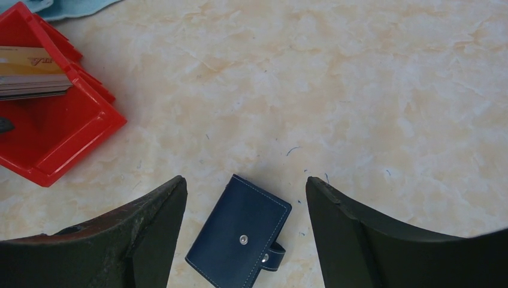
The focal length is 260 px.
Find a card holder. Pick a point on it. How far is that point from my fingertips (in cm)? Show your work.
Where the fingertips would meet: at (247, 181), depth ≈ 14.9 cm
Card holder: at (235, 249), depth ≈ 25.5 cm
Forward = object depth - fingertip depth = 25.5 - 14.9 = 10.6 cm
Right of the fingertips ≈ -1.4 cm
Down from the fingertips ≈ 8.2 cm
Total distance = sqrt(forward^2 + right^2 + down^2) = sqrt(10.6^2 + (-1.4)^2 + 8.2^2) = 13.5 cm
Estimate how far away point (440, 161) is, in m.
0.28
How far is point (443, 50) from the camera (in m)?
0.31
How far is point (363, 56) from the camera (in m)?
0.32
